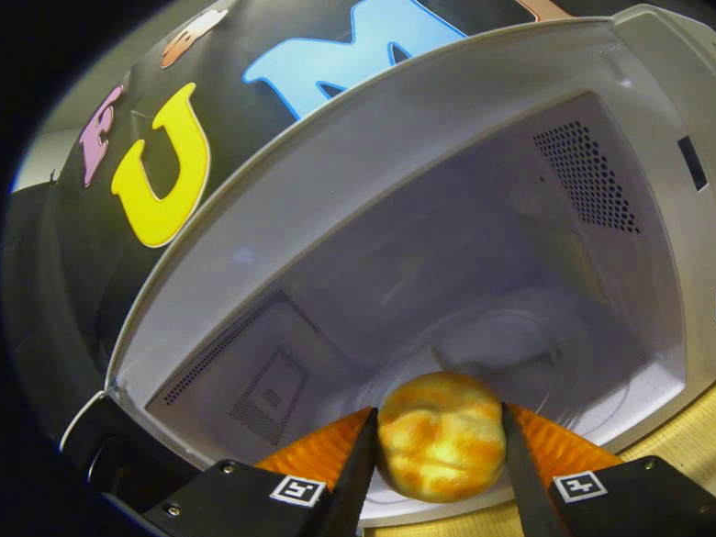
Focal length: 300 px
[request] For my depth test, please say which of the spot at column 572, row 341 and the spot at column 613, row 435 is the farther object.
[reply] the spot at column 572, row 341
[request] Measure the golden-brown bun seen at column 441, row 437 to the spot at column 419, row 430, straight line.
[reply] about 0.9cm
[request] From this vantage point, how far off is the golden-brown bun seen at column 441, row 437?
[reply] about 9.8cm
